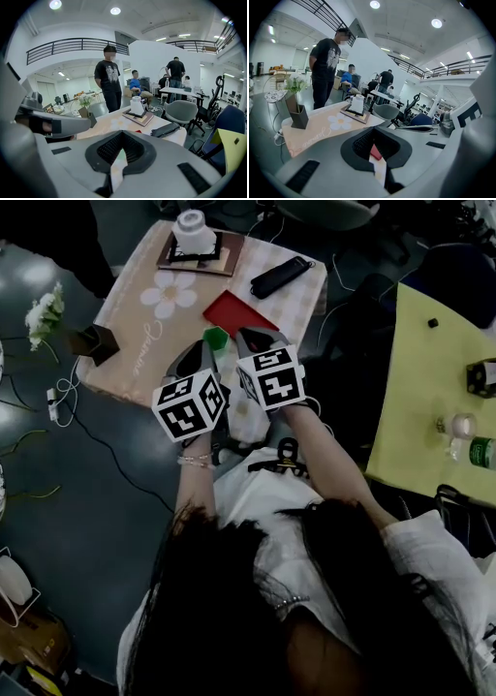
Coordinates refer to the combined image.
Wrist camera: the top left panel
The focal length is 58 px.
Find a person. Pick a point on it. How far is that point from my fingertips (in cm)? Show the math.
Where the fingertips would meet: pixel (120, 127), depth ≈ 10.7 cm
Person: pixel (109, 79), depth ≈ 87.6 cm
Forward = object depth − fingertip depth = 87.6 − 10.7 = 76.9 cm
Right of the fingertips ≈ -21.5 cm
Down from the fingertips ≈ -39.2 cm
Distance = √(forward² + right² + down²) = √(76.9² + (-21.5)² + (-39.2)²) = 89.0 cm
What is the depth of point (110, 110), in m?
0.977
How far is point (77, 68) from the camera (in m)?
2.767
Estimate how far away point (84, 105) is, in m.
0.443
